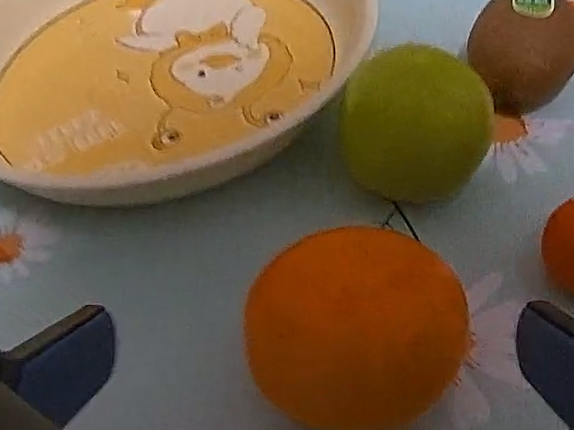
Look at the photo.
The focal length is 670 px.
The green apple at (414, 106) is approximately 0.051 m in width.
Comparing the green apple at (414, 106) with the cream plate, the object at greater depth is the cream plate.
